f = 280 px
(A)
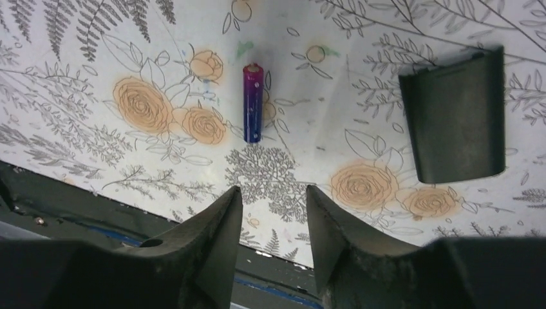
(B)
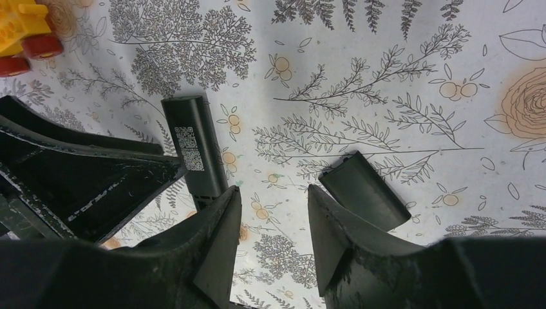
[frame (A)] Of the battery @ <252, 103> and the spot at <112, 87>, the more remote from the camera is the spot at <112, 87>.
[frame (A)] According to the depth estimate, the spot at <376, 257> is 0.045 metres from the camera.
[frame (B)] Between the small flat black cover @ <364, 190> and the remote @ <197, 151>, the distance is 0.138 metres.
